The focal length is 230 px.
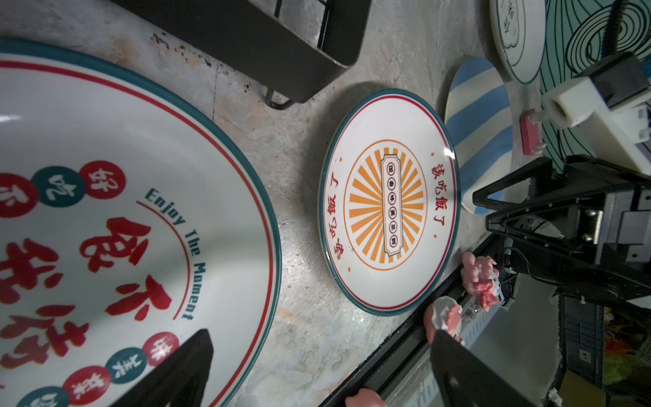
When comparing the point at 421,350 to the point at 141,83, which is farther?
the point at 421,350

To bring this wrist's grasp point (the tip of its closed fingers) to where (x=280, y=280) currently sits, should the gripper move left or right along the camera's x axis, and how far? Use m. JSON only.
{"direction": "left", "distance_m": 0.026}

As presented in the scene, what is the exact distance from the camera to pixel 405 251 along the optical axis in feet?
0.836

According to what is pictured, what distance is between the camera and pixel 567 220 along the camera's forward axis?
0.195 m

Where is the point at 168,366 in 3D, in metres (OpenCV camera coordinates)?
(-0.048, 0.046, 0.072)

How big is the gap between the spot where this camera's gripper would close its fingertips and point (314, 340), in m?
0.122

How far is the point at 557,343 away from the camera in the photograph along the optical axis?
0.636 metres

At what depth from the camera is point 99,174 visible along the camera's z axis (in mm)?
117

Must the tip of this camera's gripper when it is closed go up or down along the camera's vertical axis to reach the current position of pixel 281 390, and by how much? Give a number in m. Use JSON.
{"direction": "down", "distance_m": 0.088}

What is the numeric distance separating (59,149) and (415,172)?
275mm

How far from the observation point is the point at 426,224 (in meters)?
0.271

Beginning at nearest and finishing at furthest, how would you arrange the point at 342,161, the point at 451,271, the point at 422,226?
the point at 342,161, the point at 422,226, the point at 451,271

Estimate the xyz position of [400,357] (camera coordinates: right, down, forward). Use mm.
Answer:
(93, 162, 265)

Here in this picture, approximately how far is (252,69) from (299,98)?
31 mm

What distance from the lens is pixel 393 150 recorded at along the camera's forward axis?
0.238 meters

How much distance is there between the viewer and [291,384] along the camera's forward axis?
191mm

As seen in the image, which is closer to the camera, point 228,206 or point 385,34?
point 228,206

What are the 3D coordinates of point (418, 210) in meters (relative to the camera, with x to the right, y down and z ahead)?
(0.114, 0.002, 0.265)

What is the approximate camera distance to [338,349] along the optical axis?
0.712ft

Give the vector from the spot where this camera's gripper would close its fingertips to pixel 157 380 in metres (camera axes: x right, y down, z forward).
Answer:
(-0.047, -0.004, -0.028)

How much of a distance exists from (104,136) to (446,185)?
11.95 inches

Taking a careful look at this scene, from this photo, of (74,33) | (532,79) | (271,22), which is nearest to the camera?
(271,22)

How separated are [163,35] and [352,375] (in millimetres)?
297

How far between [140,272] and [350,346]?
7.38 inches

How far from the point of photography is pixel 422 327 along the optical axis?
0.284 m

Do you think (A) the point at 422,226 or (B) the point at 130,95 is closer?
(B) the point at 130,95

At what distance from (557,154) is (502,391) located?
2.330 feet
